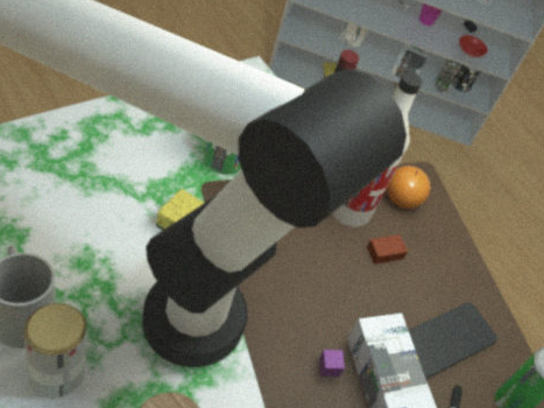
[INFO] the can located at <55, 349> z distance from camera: 84.1 cm
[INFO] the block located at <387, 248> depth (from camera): 115.3 cm
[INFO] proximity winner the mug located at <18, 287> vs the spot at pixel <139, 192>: The mug located at <18, 287>
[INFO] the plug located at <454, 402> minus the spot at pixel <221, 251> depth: 21.6 cm
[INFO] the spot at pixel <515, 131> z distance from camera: 271.1 cm
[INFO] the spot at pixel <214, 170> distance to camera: 120.0 cm
